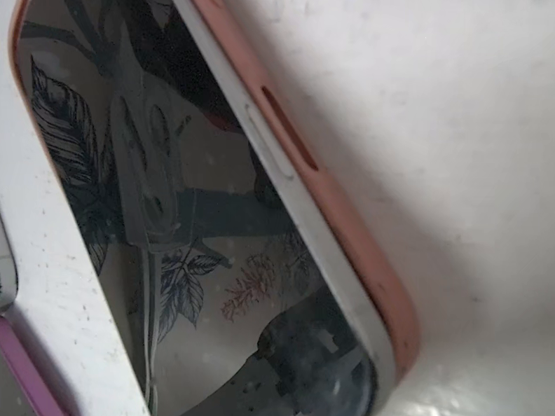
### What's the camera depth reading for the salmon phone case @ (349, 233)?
8.8 centimetres

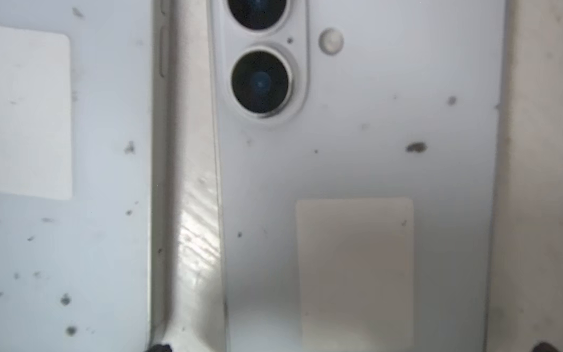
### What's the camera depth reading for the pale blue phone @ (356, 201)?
9.7 centimetres

